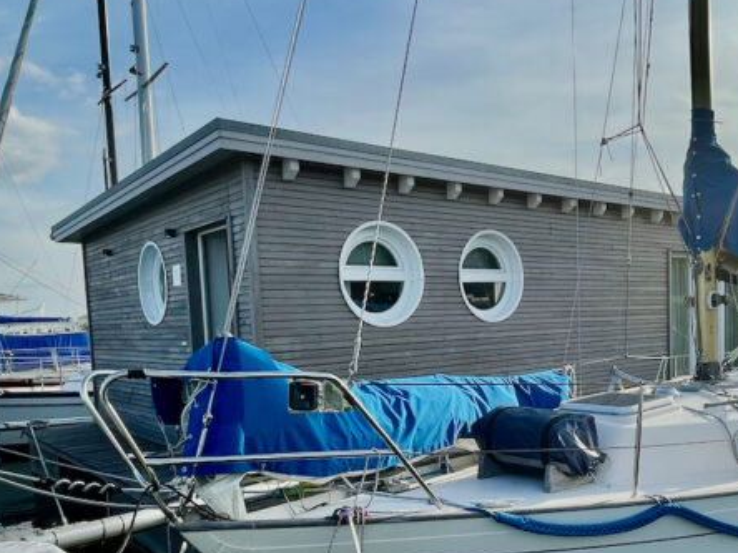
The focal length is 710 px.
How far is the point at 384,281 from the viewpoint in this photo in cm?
854

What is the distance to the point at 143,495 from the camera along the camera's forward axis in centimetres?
376

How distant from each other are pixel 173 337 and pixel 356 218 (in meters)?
3.11

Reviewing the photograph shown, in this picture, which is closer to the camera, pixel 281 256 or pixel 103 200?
pixel 281 256

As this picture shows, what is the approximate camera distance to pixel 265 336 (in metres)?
7.59

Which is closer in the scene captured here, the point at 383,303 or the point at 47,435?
the point at 383,303

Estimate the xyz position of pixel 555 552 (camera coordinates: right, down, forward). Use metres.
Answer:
(1.06, 1.56, 3.71)

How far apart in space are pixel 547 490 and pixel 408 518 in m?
1.08

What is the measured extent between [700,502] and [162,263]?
7.91 meters

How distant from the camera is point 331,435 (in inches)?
235

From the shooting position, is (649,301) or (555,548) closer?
(555,548)

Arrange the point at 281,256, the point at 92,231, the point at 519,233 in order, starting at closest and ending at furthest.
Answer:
1. the point at 281,256
2. the point at 519,233
3. the point at 92,231

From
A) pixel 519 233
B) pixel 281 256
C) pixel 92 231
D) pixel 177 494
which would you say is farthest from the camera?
pixel 92 231

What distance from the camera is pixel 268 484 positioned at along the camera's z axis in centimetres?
470

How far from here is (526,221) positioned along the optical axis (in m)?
9.52

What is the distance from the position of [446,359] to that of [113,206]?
4960 millimetres

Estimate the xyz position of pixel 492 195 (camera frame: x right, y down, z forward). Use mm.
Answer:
(1636, -993, 9102)

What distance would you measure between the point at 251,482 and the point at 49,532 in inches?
51.7

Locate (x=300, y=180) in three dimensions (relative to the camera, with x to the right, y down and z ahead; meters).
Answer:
(-0.67, -0.97, 8.00)

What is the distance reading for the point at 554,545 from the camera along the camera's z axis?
146 inches

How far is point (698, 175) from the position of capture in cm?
601

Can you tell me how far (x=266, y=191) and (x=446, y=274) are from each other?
7.87ft

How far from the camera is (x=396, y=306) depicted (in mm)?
8600
